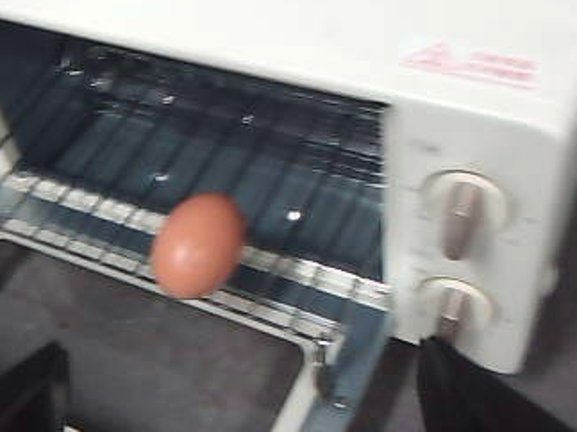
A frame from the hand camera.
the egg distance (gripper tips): 288 millimeters
